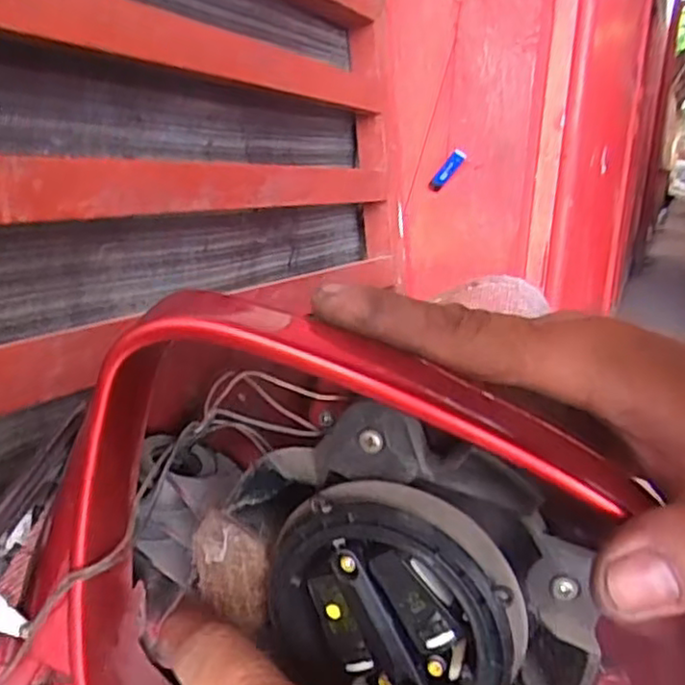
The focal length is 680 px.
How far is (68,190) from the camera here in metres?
0.55

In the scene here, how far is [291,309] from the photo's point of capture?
0.89 m

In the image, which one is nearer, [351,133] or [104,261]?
[104,261]

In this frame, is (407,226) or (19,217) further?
(407,226)

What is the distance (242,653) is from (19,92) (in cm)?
56.7

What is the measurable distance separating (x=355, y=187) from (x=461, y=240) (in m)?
0.27

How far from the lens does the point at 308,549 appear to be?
219mm

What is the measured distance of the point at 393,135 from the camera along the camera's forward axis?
1.16 m

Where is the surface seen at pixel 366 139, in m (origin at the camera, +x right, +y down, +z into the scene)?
(0.040, -0.341, 1.133)

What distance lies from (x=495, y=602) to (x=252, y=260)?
813 millimetres

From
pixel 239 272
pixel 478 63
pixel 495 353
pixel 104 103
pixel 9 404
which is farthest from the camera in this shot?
pixel 478 63

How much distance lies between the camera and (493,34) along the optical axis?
3.744 feet

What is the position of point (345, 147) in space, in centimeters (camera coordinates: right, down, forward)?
(0.6, -33.4, 115.7)

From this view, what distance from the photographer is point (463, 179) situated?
1178mm

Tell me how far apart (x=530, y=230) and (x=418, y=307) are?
1095 millimetres

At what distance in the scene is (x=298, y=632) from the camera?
231 mm

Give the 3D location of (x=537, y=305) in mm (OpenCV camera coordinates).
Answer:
(248, -47, 860)

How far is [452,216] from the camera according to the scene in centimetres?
120.8

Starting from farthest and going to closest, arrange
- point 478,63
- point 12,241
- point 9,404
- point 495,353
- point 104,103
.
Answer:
1. point 478,63
2. point 104,103
3. point 12,241
4. point 9,404
5. point 495,353

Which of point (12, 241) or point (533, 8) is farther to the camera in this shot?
point (533, 8)

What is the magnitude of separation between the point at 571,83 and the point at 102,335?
38.29 inches

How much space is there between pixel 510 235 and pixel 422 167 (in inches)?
7.90

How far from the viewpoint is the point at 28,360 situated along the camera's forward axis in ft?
1.73
